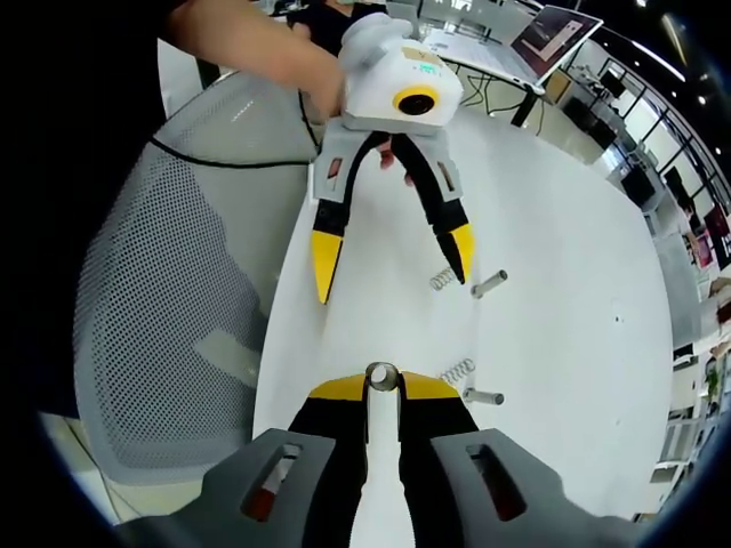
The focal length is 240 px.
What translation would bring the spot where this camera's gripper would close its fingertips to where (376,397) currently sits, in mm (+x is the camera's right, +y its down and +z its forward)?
(-3, 62, 85)

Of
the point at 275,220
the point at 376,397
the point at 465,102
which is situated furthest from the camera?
the point at 465,102

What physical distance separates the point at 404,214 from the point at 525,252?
0.189 meters

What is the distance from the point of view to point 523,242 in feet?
1.024

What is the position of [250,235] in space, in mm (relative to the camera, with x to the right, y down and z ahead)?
(-135, -37, 236)

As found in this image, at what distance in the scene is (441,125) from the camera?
14.8cm

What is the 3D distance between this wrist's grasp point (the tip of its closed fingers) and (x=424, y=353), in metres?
0.120

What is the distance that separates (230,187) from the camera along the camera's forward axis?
0.201 metres

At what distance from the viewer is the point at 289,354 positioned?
0.217 m

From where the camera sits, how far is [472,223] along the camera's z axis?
12.20 inches

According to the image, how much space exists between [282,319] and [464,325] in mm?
194

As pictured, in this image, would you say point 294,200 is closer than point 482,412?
No

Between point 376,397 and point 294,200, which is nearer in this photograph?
point 376,397

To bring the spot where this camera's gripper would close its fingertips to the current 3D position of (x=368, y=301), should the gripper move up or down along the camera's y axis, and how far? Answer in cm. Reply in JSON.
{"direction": "up", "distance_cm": 2.9}

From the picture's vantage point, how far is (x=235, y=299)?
0.712 ft

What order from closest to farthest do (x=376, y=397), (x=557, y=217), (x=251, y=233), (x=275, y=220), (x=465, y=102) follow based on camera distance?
(x=376, y=397), (x=251, y=233), (x=275, y=220), (x=557, y=217), (x=465, y=102)

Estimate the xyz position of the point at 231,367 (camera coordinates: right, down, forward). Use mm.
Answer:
(-147, 99, 200)

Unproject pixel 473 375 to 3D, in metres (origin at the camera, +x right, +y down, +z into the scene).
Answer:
(0.106, 0.114, 0.230)

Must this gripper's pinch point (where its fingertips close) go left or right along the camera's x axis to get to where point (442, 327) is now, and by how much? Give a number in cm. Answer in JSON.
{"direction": "right", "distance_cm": 6.8}

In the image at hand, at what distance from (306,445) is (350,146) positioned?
6.58 inches

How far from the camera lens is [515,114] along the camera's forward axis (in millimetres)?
528

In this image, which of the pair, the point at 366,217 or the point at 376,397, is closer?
the point at 376,397

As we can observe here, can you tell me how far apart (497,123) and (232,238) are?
0.601 metres

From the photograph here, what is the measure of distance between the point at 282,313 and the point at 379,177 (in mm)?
219

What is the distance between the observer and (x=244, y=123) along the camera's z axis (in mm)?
198

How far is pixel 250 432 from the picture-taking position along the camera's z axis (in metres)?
0.193

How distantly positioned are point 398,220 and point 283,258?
0.149 m
